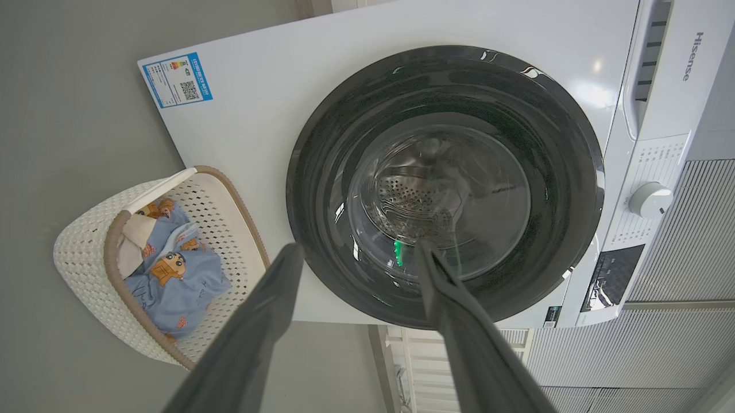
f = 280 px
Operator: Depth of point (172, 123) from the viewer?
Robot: ~46.0 centimeters
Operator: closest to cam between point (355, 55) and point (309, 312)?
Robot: point (355, 55)
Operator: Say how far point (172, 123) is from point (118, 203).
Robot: ~19.4 centimeters
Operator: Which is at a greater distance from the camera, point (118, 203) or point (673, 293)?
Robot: point (673, 293)
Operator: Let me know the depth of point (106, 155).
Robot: ~39.3 centimeters
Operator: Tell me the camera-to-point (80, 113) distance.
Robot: ~36.1 centimeters
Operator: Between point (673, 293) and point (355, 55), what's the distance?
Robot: ~202.1 centimeters
